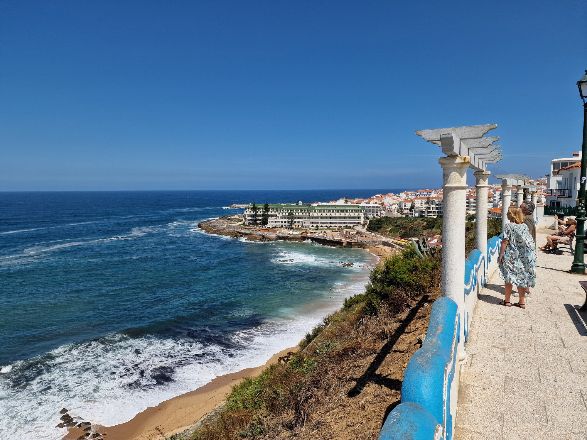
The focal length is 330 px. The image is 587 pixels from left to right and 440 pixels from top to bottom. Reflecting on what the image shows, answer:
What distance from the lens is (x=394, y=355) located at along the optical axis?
4.95m

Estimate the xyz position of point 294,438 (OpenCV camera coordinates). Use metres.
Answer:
(0.01, 2.58, 3.92)

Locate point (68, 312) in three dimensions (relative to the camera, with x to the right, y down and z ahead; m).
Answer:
(-14.14, 5.81, 20.81)

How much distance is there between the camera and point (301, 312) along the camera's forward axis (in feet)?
64.3

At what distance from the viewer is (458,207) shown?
3.62m

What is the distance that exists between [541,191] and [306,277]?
3063 cm

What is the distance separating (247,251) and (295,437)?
40273 millimetres

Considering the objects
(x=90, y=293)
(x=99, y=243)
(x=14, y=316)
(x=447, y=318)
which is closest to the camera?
(x=447, y=318)

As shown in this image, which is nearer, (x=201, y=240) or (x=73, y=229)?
(x=201, y=240)

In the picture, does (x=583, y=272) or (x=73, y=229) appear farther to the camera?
(x=73, y=229)

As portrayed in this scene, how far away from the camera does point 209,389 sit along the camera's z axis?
38.9ft

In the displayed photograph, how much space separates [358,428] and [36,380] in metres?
14.9

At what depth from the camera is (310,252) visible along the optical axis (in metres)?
44.0

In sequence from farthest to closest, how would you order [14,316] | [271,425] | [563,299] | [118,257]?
[118,257]
[14,316]
[563,299]
[271,425]

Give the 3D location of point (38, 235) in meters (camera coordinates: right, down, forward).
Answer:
(-41.84, 2.58, 54.41)

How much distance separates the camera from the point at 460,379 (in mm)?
3643

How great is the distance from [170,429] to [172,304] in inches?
512

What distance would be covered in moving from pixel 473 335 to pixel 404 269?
2.90 metres

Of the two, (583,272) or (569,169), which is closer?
(583,272)

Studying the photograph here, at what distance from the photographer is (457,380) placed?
131 inches

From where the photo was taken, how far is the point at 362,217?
69.5 m

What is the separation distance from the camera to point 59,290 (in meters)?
25.8

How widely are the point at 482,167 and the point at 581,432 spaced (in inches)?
164
